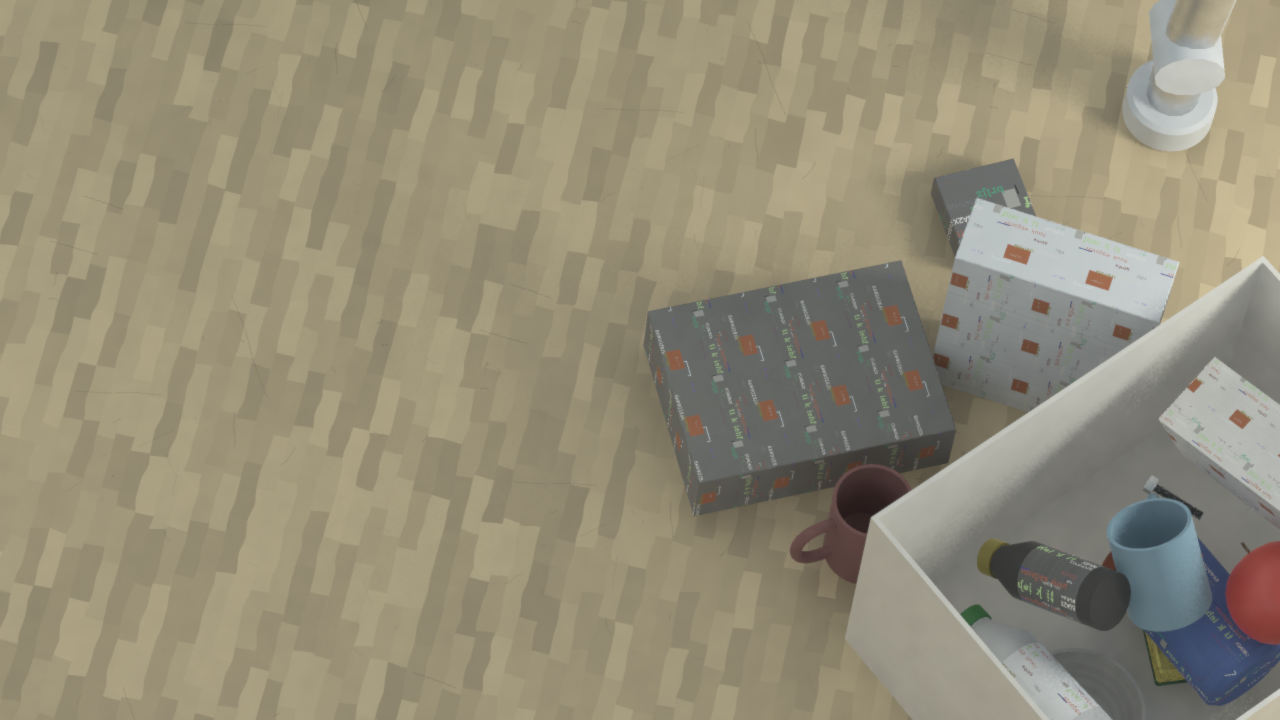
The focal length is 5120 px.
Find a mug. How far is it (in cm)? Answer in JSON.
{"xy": [1160, 563], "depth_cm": 397.4}
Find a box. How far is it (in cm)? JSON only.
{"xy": [797, 386], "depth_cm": 417.8}
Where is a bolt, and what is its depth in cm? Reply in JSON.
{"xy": [1161, 491], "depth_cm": 404.4}
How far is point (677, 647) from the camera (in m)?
4.129
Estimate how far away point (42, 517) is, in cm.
415.2
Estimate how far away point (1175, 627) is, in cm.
400.8
